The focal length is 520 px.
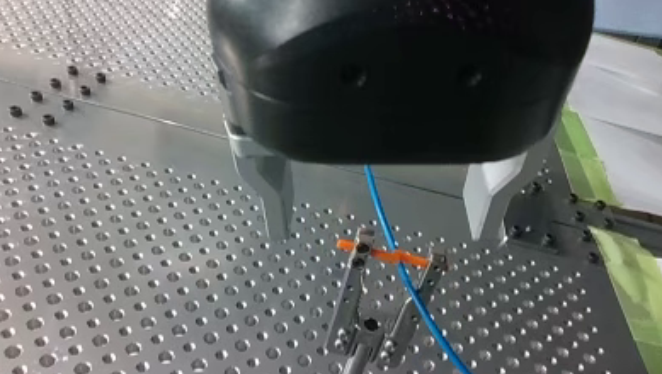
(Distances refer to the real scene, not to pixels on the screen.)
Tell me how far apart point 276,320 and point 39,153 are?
250 millimetres

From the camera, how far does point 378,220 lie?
446mm

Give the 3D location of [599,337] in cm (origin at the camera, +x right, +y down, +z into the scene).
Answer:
(20.4, 11.4, 38.6)

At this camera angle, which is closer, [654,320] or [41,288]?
[41,288]

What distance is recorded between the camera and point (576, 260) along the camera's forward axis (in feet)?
1.49

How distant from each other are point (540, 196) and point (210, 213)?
0.33 m

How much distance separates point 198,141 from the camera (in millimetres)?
486

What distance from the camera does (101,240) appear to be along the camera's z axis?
1.237 feet

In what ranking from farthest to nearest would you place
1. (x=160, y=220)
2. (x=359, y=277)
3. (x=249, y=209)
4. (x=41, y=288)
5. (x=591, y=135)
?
(x=591, y=135)
(x=249, y=209)
(x=160, y=220)
(x=41, y=288)
(x=359, y=277)

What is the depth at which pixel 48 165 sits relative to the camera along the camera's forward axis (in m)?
0.42

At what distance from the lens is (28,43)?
1.864ft

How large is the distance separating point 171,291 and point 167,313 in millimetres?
16

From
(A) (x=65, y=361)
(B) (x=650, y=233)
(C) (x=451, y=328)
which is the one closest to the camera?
(A) (x=65, y=361)

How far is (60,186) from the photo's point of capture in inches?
15.95

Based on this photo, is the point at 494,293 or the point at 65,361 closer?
the point at 65,361

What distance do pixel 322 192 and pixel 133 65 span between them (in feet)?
0.90

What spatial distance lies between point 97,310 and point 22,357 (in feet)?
0.15

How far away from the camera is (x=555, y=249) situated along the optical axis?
0.46 m

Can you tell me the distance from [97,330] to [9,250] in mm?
92

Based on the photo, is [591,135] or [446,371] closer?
[446,371]

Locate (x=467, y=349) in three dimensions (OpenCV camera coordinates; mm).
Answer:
(94, 112, 353)

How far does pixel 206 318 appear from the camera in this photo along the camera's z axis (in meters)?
0.34

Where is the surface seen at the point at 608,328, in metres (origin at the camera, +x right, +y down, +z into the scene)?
(0.215, 0.110, 0.394)
